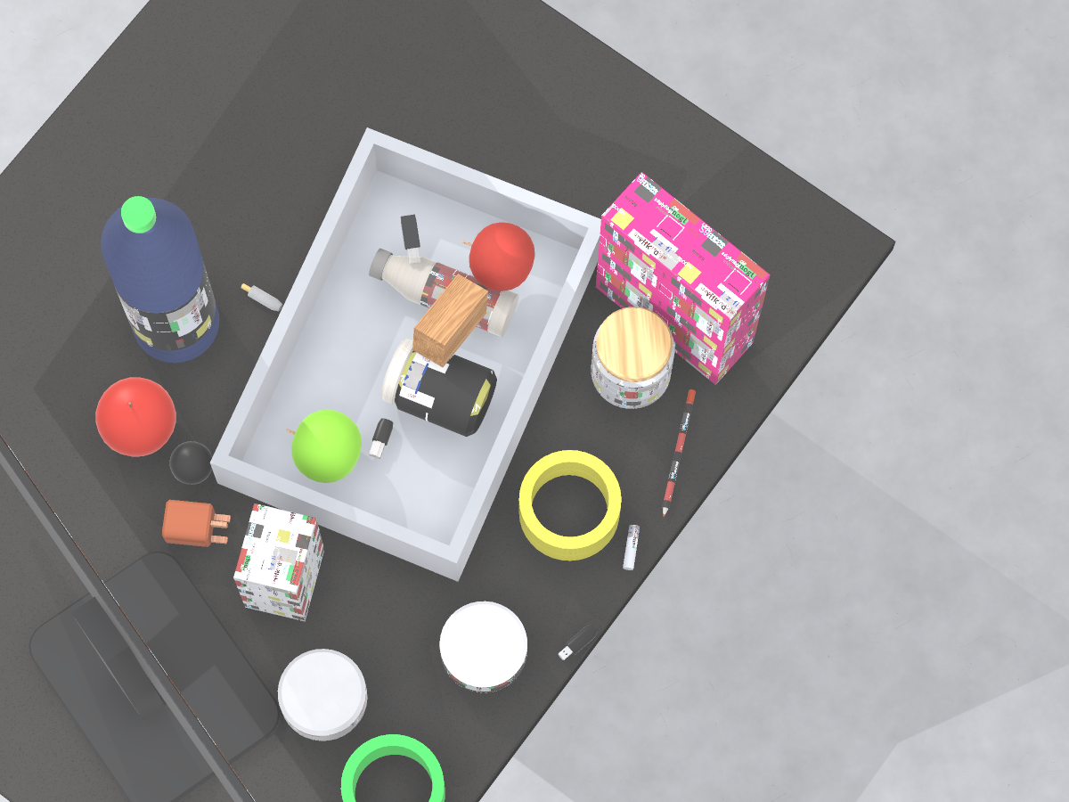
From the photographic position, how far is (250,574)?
8.885ft

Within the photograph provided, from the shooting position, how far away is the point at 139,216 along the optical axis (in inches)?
102.93

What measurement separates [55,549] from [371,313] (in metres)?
0.394

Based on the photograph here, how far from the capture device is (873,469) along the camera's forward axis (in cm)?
351.0

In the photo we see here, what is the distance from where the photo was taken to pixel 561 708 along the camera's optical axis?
11.220 ft

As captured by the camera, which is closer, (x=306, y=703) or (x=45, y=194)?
(x=306, y=703)

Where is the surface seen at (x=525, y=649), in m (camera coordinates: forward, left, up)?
(2.782, 0.009, -0.240)

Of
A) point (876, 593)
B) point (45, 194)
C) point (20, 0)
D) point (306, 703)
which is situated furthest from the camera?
point (20, 0)

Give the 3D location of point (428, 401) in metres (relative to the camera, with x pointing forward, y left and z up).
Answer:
(2.823, 0.104, 0.000)

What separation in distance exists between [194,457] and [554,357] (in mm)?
373

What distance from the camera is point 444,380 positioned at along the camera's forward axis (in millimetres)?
2818

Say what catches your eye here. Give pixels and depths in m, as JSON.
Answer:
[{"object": "can", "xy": [483, 647], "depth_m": 2.780}]

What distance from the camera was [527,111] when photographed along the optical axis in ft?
9.787

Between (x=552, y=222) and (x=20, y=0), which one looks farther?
(x=20, y=0)

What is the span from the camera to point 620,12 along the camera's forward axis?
368.7 centimetres

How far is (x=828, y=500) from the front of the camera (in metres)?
3.498

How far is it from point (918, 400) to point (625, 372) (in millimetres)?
832

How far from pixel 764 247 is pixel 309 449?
1.696 ft
